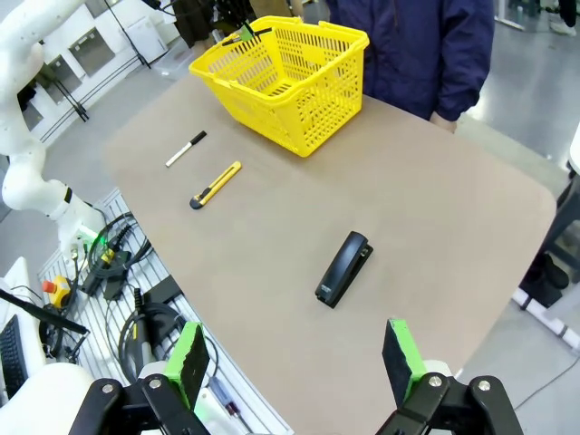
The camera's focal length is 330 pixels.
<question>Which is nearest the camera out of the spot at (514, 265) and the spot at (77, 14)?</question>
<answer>The spot at (514, 265).</answer>
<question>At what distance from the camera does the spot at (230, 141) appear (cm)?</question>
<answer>Approx. 78.4 centimetres.</answer>
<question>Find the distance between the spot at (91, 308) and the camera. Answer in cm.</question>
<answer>Approx. 83.7 centimetres.</answer>
